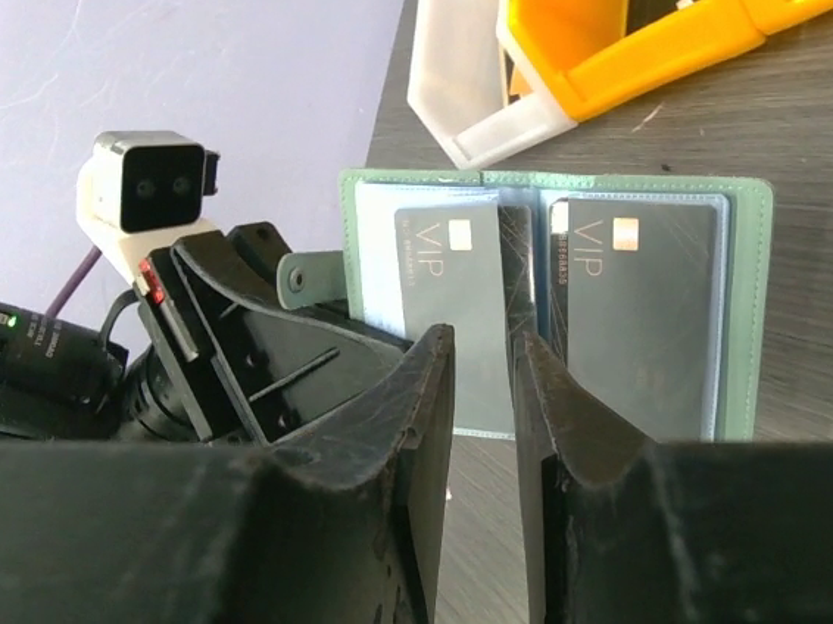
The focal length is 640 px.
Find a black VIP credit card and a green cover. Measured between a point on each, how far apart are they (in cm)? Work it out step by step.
Black VIP credit card: pixel (632, 249), depth ≈ 20.1 cm
Green cover: pixel (749, 193), depth ≈ 18.8 cm
Gap in the image plane ≈ 3.6 cm
Depth gap = 20.1 − 18.8 = 1.3 cm
Distance = √(gap in the image plane² + depth gap²) = √(3.6² + 1.3²) = 3.8 cm
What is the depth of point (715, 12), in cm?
27.0
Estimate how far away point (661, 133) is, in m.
0.345
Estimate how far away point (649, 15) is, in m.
0.358
